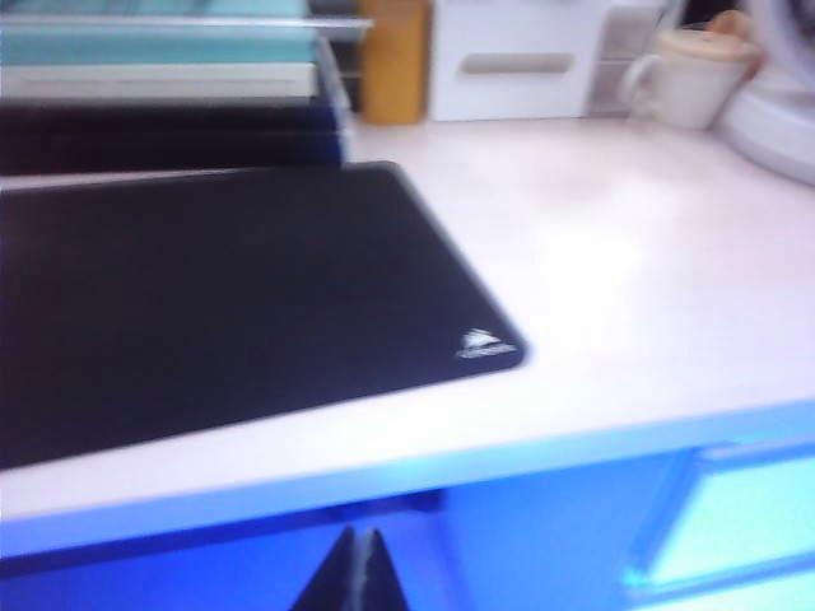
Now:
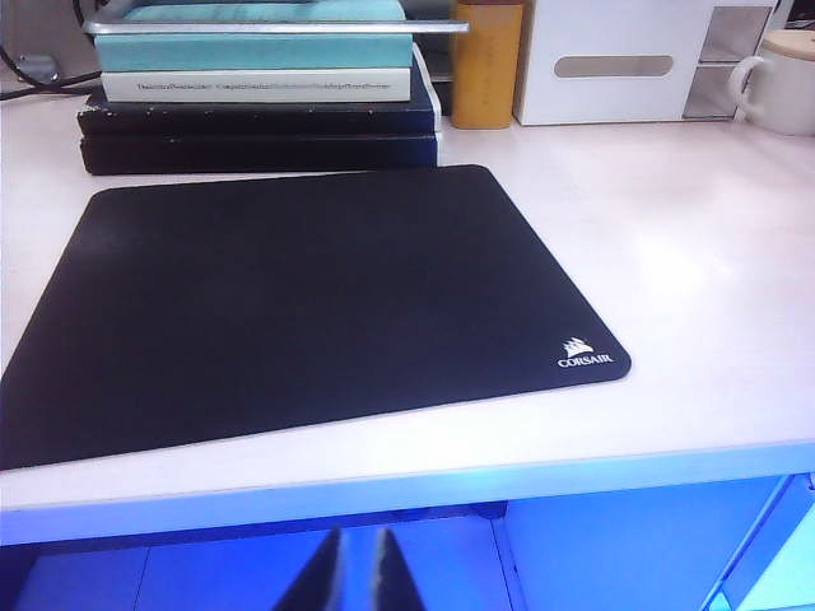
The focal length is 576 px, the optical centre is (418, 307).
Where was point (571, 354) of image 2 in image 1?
[471, 344]
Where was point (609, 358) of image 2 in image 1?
[511, 347]
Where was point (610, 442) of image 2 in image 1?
[510, 428]
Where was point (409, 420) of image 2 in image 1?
[311, 419]
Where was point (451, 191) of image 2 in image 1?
[361, 187]
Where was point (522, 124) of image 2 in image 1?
[431, 119]
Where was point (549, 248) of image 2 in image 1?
[457, 242]
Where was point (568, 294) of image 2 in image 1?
[473, 286]
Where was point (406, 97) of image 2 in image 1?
[312, 92]
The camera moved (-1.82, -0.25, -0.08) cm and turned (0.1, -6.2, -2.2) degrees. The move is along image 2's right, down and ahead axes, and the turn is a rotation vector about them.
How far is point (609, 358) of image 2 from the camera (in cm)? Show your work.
Same point in image 1: (511, 347)
Lens distortion: small
Without the rotation = (511, 347) rotated by (-0.1, 6.2, 2.2) degrees = (575, 354)
Parallax in x = 575 - 609 = -34 px
Pixels from centre = 575 - 418 = 157 px
Depth = (focal length * move right - pixels from centre * move ahead) / parallax = (576 * (-1.82) - 157 * (-0.08)) / (-34) = (-1048.32 - (-12.56)) / (-34) = -1035.76 / (-34) = 30.5 cm
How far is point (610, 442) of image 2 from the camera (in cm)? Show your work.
Same point in image 1: (510, 428)
Lens distortion: small
Without the rotation = (510, 428) rotated by (-0.1, 6.2, 2.2) degrees = (570, 437)
Parallax in x = 570 - 610 = -40 px
Pixels from centre = 570 - 418 = 152 px
Depth = (focal length * move right - pixels from centre * move ahead) / parallax = (576 * (-1.82) - 152 * (-0.08)) / (-40) = (-1048.32 - (-12.16)) / (-40) = -1036.16 / (-40) = 25.9 cm
